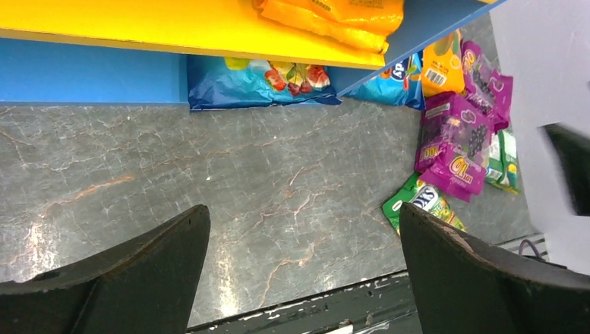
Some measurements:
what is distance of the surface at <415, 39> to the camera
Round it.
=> 0.32 meters.
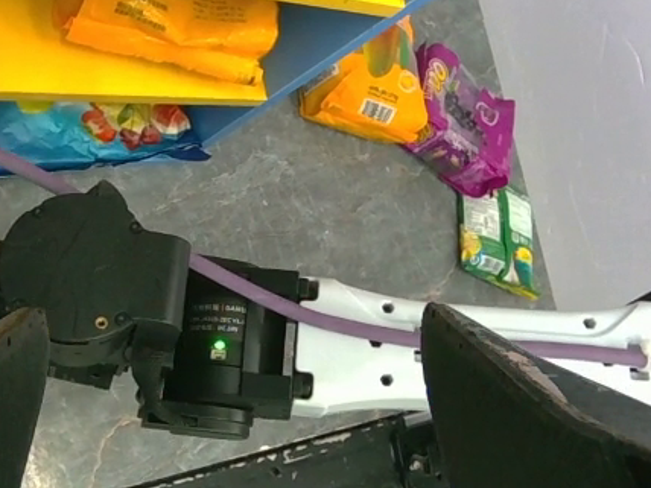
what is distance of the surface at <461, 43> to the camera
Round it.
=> 0.94 meters.
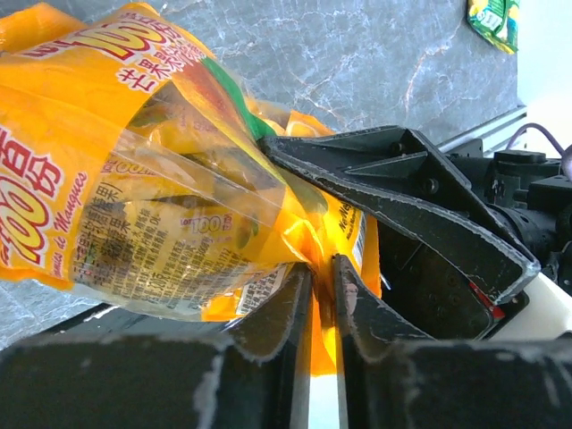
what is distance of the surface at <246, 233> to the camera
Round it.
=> 0.13 meters.
